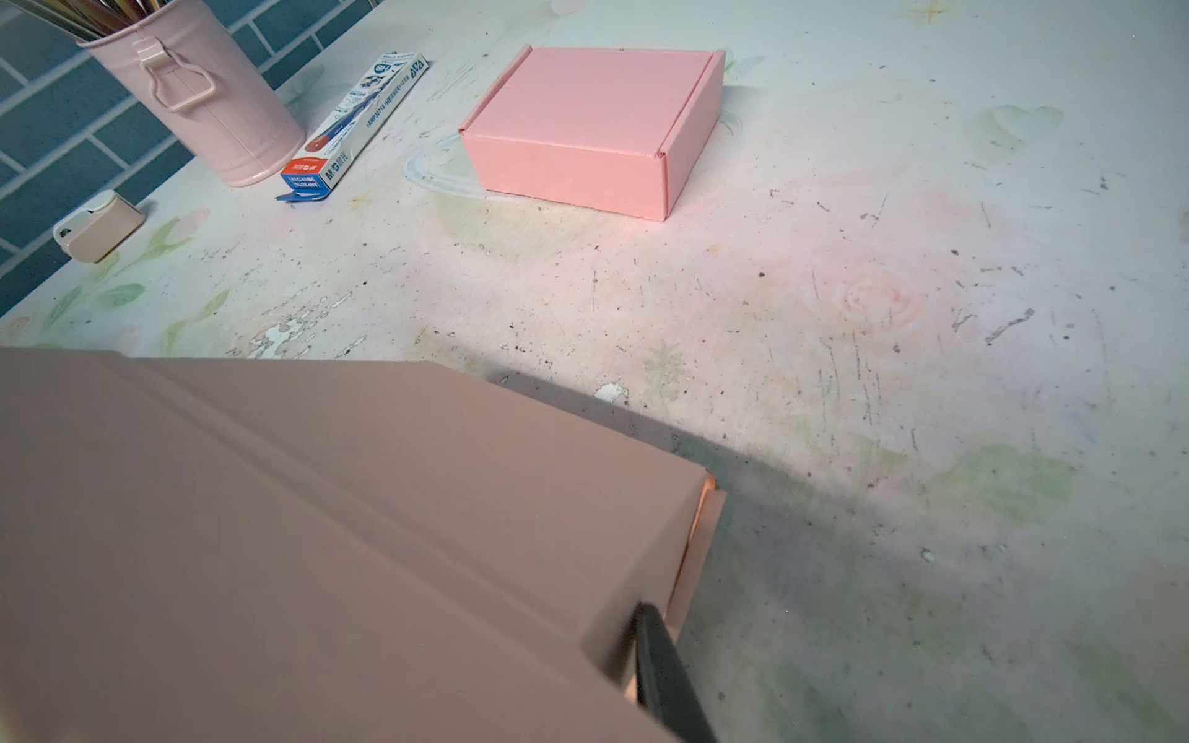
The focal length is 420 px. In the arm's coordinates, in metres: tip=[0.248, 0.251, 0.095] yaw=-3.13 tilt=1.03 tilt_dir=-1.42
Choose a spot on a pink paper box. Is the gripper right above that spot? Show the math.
Pink paper box: pixel (588, 127)
Where the gripper would land: (600, 629)
Offset right in the image ~ -0.014 m
Offset up in the image ~ 0.259 m
Image right, in the arm's axes = (cos(yaw), sin(yaw)) = (cos(-3.13), sin(-3.13)) = (-1.000, -0.012)
Image up, in the arm's axes = (-sin(yaw), cos(yaw)) = (0.012, -1.000)
Move = offset right * image right + offset up * image up = -0.014 * (-1.000, -0.012) + 0.259 * (0.012, -1.000) = (0.017, -0.259) m
New position = tip + move = (0.248, 0.251) + (0.017, -0.259) = (0.265, -0.008) m
Length of the move = sqrt(0.017**2 + (-0.259)**2) = 0.260 m
Lined up (within 0.02 m)? 0.260 >= 0.02, so no
